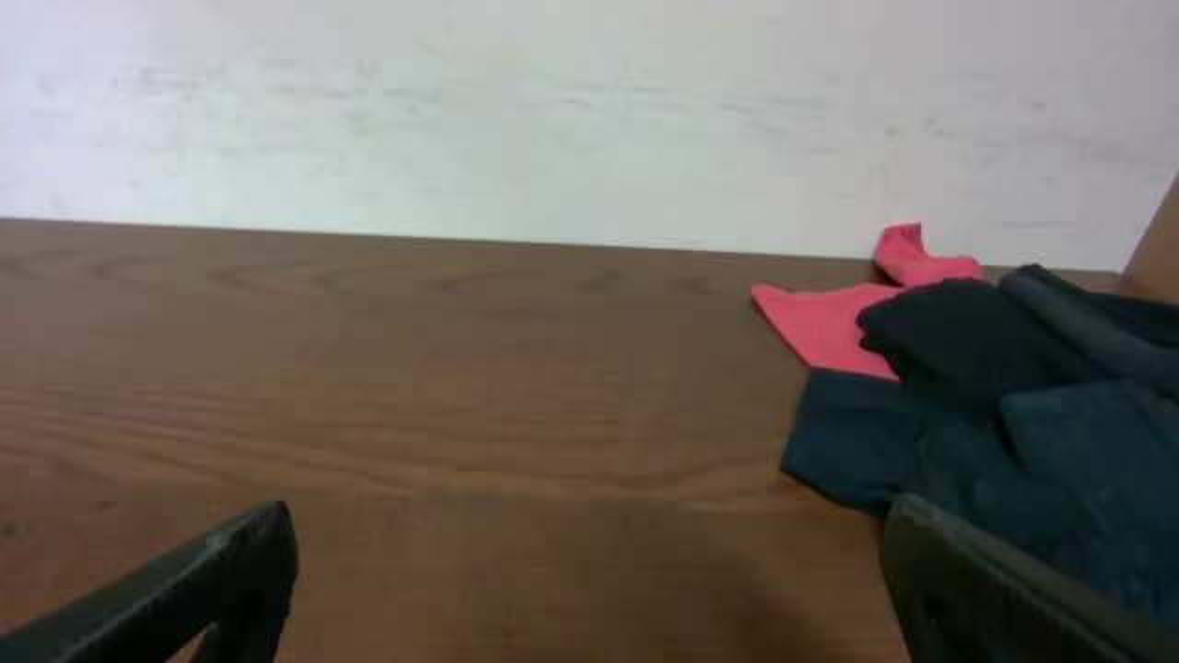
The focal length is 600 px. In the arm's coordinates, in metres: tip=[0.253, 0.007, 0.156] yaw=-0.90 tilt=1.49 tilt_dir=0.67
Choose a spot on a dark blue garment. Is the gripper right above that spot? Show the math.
Dark blue garment: at (1025, 433)
Where the gripper would land: below the image
Error right in the image: about 0.233 m
Error up in the image: about 0.183 m
Image right, in the arm's axes = (cos(yaw), sin(yaw)) = (cos(-0.90), sin(-0.90)) = (0.622, -0.783)
Image up, in the arm's axes = (-sin(yaw), cos(yaw)) = (0.783, 0.622)
Move = error right * image right + error up * image up = 0.233 * (0.622, -0.783) + 0.183 * (0.783, 0.622) = (0.288, -0.069) m
Target = tip + move = (0.253, 0.007) + (0.288, -0.069) = (0.541, -0.062) m
Distance to move = sqrt(0.288^2 + (-0.069)^2) = 0.296 m
Lined up (within 0.02 m)? 0.296 >= 0.02, so no
